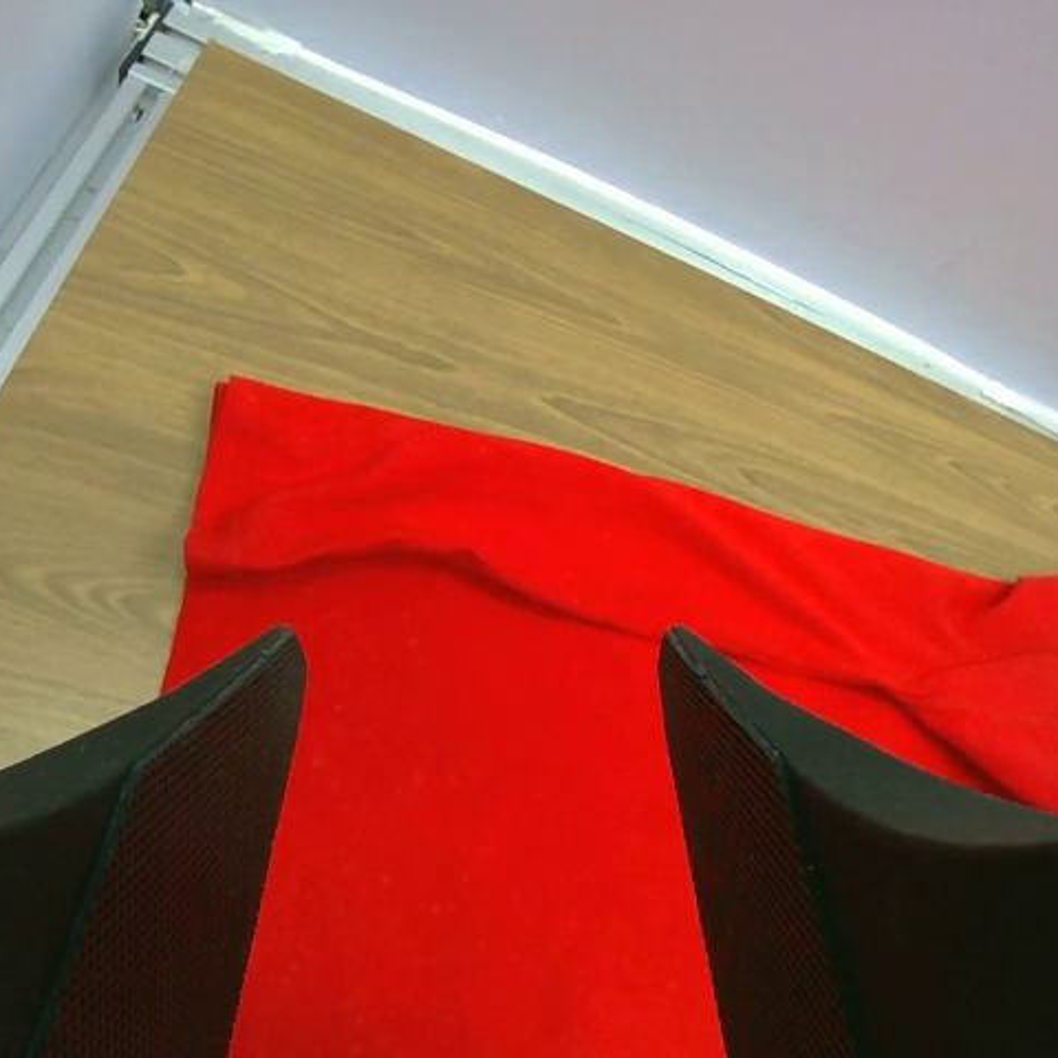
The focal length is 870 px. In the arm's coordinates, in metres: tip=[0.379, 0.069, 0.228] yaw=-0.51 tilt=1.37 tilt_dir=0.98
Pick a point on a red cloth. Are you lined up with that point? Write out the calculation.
Red cloth: pixel (479, 893)
Where the gripper would land if it went straight down: (287, 831)
Gap right in the picture ≈ 0.077 m
Gap up in the picture ≈ -0.019 m
Picture right, in the arm's axes = (cos(yaw), sin(yaw)) = (cos(-0.51), sin(-0.51)) = (0.873, -0.488)
Picture up, in the arm's axes = (-sin(yaw), cos(yaw)) = (0.488, 0.873)
Move = gap right · picture right + gap up · picture up = 0.077 · (0.873, -0.488) + (-0.019) · (0.488, 0.873) = (0.058, -0.054) m
New position = tip + move = (0.379, 0.069) + (0.058, -0.054) = (0.437, 0.015) m
Distance to move = √(0.058² + (-0.054)²) = 0.079 m
Lined up (within 0.02 m)? 0.079 ≥ 0.02, so no
